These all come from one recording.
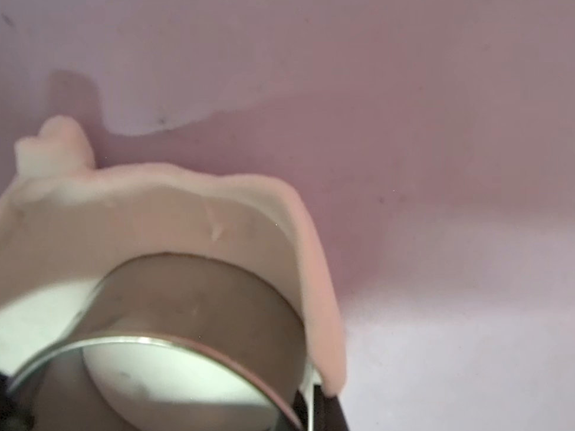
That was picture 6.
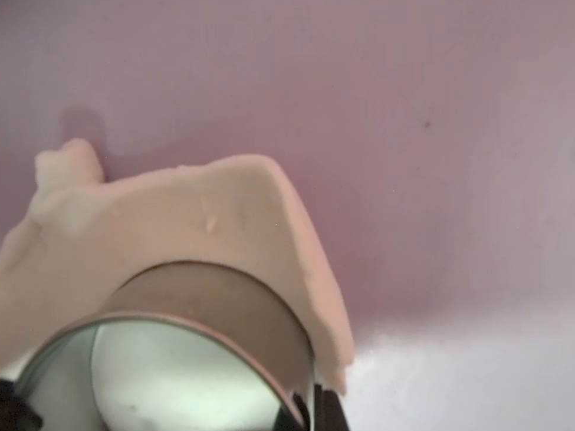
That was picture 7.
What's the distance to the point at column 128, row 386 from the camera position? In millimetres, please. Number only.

115

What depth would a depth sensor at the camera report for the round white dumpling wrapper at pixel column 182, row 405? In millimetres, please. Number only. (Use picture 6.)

119

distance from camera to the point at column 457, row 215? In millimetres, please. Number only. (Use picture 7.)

103

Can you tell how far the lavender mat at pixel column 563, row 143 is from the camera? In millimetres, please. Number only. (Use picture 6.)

84

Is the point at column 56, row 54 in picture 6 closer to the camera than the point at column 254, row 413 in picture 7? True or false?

True

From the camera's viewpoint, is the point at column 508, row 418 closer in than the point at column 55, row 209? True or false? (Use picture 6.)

False

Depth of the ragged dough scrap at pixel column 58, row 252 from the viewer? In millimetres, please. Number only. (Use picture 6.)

100

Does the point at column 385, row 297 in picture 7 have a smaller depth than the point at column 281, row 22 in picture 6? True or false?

False

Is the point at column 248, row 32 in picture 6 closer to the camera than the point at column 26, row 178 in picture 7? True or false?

True

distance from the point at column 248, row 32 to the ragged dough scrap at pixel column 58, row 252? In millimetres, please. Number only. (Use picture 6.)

66

